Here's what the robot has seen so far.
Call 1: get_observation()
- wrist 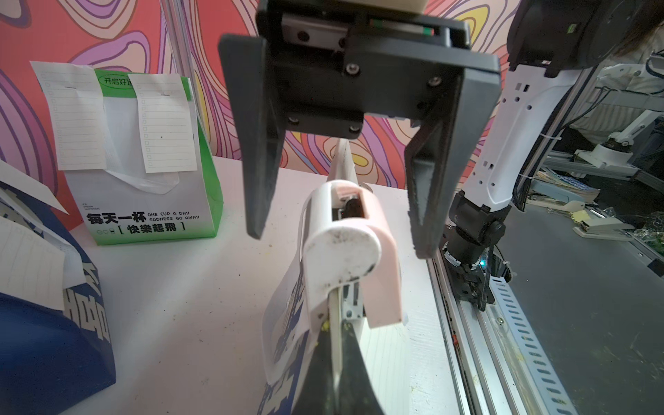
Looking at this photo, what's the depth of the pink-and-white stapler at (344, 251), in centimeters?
8.5 centimetres
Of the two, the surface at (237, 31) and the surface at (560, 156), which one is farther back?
the surface at (560, 156)
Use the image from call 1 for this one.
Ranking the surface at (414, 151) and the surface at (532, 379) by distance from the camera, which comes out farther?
the surface at (532, 379)
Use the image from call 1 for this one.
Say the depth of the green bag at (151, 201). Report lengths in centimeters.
40.4 centimetres
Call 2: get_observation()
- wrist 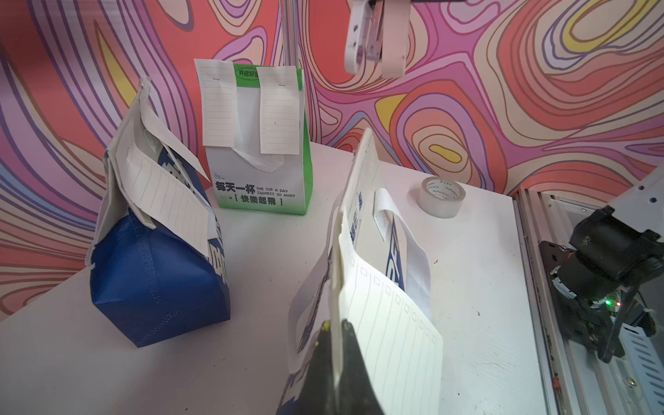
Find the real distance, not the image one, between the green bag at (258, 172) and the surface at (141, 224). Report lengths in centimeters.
24.3 centimetres
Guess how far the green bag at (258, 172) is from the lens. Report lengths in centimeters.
46.9 centimetres
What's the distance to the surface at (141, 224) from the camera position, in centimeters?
24.5 centimetres
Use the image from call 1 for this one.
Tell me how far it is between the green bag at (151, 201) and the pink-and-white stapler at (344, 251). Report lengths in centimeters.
45.4 centimetres
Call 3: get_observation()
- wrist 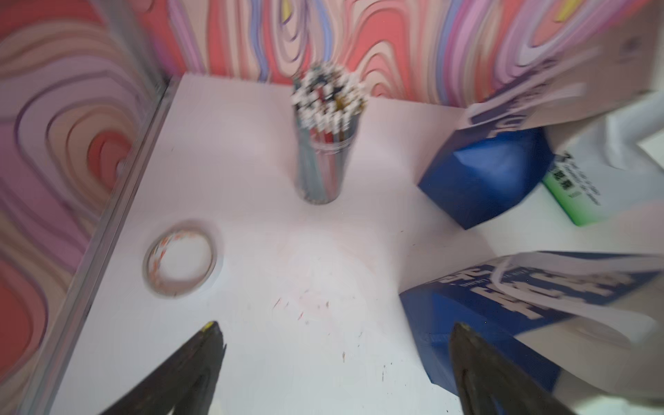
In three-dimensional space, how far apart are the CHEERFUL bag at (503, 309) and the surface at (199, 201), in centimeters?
40.7 centimetres
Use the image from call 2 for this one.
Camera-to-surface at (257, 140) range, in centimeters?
43.7 centimetres
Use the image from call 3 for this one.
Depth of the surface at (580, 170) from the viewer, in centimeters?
42.1 centimetres
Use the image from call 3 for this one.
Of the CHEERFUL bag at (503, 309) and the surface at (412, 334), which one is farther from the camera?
the surface at (412, 334)
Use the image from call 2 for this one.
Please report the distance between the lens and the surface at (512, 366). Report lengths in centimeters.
31.6 centimetres
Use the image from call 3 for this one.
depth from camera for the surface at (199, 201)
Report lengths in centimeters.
37.1 centimetres
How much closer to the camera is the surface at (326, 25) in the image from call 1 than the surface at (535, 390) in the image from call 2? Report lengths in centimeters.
18.5 centimetres
